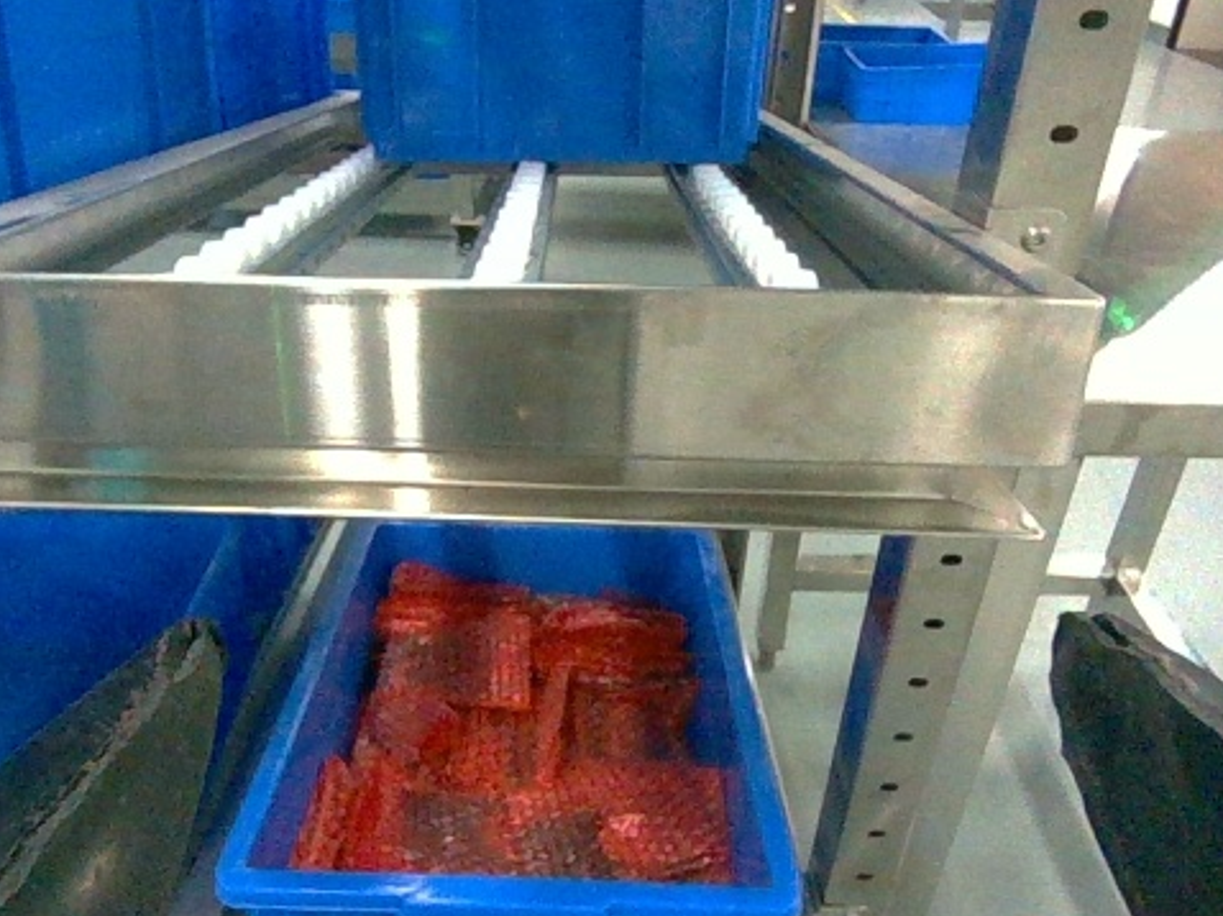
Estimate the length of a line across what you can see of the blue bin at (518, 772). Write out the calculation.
Physical span ≈ 34.9 cm
Opposite edges: (259, 772), (773, 772)
Span in pixels = 773 - 259 = 514 px
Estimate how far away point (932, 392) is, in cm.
38.1
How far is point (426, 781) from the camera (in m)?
0.80
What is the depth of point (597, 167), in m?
0.86
